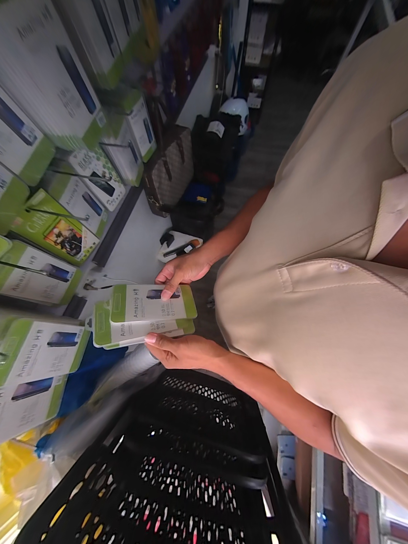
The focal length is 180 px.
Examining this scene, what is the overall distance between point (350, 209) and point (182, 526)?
27.78 inches

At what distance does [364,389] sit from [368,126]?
21.3cm

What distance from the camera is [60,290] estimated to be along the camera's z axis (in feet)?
1.27

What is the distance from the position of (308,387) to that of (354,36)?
1778 millimetres

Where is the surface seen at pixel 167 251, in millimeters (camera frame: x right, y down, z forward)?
(-246, -138, 1180)

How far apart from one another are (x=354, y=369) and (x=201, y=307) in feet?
4.19

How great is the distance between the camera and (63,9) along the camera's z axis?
26.1 centimetres

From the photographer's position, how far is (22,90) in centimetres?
22.8

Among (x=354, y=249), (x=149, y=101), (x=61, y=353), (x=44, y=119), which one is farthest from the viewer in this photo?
(x=149, y=101)

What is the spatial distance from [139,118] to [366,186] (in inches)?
23.41

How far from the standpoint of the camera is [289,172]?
202 millimetres

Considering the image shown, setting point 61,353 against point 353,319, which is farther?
point 61,353

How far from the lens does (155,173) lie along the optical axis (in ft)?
2.24

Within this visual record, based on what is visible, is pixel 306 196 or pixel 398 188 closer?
pixel 398 188

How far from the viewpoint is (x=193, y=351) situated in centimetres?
30.0

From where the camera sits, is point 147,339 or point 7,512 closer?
point 147,339

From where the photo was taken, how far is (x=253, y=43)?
1732 mm

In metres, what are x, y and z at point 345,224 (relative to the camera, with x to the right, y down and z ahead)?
(0.115, -0.039, 0.142)

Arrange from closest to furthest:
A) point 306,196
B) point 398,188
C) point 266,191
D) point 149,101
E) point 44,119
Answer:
1. point 398,188
2. point 306,196
3. point 44,119
4. point 266,191
5. point 149,101

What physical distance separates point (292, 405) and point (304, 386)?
0.537 feet

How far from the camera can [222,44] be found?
129.7cm

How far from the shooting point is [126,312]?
328 millimetres

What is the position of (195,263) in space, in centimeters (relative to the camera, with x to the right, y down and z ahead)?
(-1.8, -1.8, 38.3)
